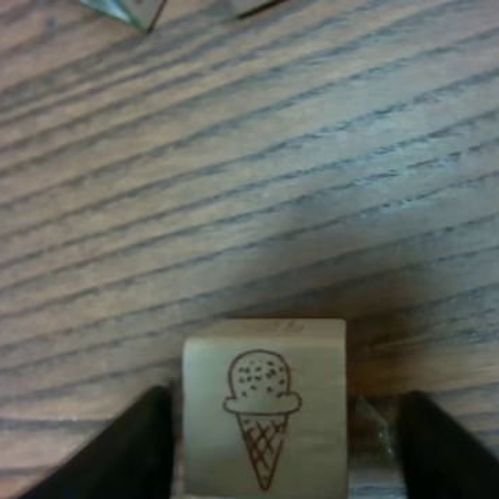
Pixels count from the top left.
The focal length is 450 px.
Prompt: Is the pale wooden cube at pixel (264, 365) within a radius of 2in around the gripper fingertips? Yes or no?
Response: Yes.

